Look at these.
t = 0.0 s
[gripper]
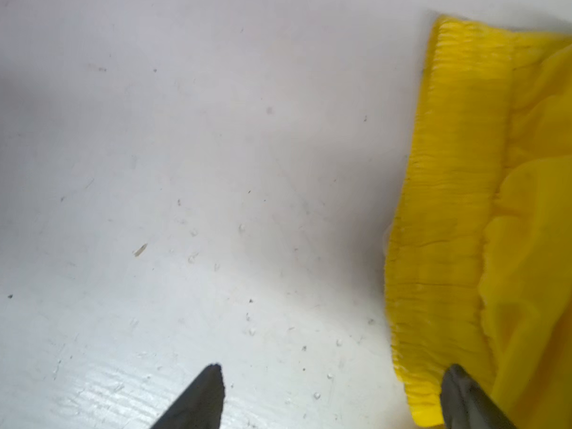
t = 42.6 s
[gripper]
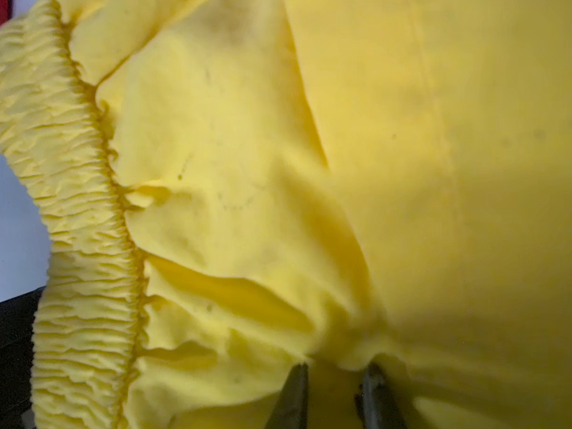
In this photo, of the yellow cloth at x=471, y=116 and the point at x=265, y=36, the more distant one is the point at x=265, y=36.
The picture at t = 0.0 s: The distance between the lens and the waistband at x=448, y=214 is 16.7 centimeters.
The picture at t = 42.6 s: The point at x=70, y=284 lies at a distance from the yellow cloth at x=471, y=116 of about 14.9 centimeters.
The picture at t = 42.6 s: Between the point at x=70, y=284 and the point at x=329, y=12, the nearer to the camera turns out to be the point at x=329, y=12.
